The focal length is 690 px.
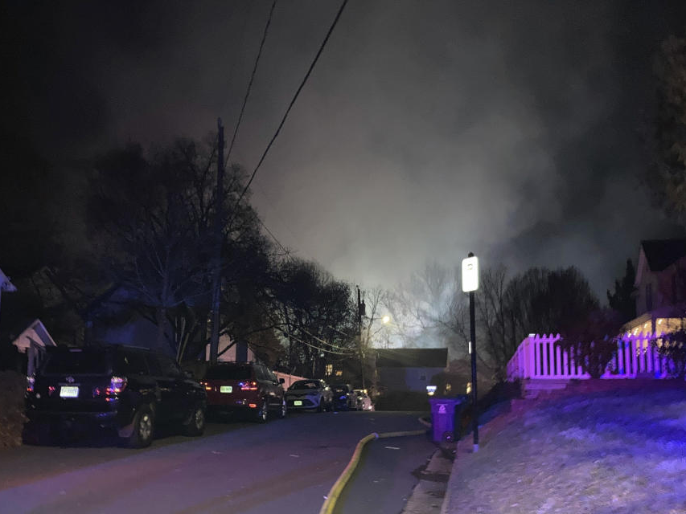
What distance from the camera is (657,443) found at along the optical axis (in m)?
7.56

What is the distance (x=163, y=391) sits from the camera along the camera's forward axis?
45.3ft

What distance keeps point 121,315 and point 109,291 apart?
2341 millimetres

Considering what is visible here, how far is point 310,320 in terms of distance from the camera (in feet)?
173

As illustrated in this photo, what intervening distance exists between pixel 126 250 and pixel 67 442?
52.7 ft

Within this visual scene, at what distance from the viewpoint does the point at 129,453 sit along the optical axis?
11.8 metres

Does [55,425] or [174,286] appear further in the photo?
[174,286]

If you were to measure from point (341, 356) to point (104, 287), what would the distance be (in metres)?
33.2

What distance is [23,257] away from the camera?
89.0 ft

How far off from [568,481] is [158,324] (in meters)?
22.1

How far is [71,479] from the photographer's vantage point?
9166mm

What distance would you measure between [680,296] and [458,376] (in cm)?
5478

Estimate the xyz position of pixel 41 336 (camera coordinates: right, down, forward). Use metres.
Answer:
(-12.56, 3.30, 28.56)

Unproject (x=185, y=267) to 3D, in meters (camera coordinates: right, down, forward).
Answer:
(-6.76, 0.43, 29.53)

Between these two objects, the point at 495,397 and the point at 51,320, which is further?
the point at 51,320

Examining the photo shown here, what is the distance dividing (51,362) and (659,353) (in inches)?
493

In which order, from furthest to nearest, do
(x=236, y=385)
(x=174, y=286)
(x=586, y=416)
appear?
(x=174, y=286) > (x=236, y=385) > (x=586, y=416)

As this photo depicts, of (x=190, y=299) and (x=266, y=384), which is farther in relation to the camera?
(x=190, y=299)

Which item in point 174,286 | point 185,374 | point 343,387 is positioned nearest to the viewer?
point 185,374

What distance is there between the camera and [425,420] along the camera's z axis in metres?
20.5

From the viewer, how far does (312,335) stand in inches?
2105

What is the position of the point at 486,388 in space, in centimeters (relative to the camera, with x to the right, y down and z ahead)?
(1016, 934, 4933)

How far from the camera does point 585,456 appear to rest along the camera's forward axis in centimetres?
777
